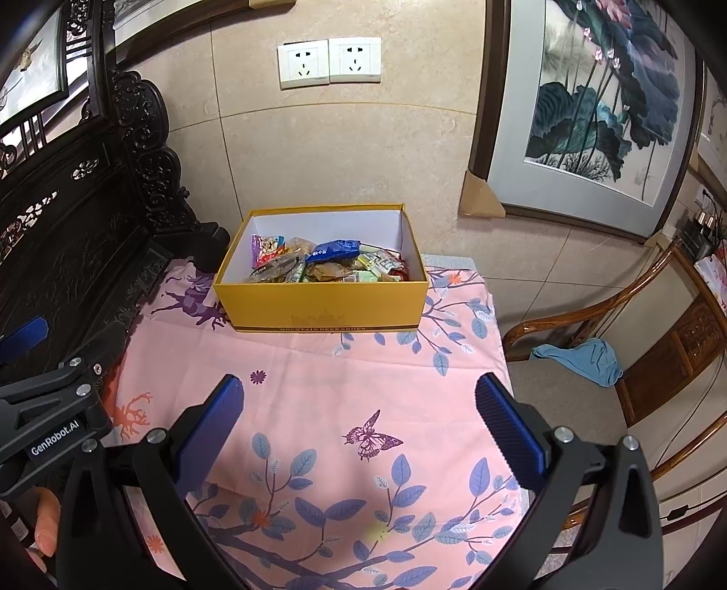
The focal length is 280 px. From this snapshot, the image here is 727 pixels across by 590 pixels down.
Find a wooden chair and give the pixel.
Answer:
(657, 363)

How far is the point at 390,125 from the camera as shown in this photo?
1.391 ft

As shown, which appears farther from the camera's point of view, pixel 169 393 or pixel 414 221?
pixel 414 221

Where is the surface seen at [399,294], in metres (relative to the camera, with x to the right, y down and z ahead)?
(0.056, -0.004, 0.402)

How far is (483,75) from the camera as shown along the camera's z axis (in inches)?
12.63

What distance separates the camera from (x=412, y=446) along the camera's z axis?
1.113 feet

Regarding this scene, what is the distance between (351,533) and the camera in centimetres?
25.5

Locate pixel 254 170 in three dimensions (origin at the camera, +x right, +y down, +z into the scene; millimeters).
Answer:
(-212, -253, 490)

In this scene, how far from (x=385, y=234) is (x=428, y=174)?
0.531 feet

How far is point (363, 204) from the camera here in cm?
53.9

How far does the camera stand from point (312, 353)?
442 millimetres

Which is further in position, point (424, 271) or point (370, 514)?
point (424, 271)

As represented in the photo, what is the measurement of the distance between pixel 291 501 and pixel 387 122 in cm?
60.2

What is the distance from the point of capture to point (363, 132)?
43.7 cm

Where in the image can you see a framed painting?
(605, 105)

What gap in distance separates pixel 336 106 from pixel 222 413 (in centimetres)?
48.5

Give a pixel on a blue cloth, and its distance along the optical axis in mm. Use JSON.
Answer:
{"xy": [582, 359], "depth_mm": 662}

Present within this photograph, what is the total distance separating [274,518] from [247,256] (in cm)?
46.5

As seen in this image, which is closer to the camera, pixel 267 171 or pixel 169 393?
pixel 169 393

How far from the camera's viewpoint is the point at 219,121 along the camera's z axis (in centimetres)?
40.5

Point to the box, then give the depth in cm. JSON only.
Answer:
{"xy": [318, 304], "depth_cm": 41.2}
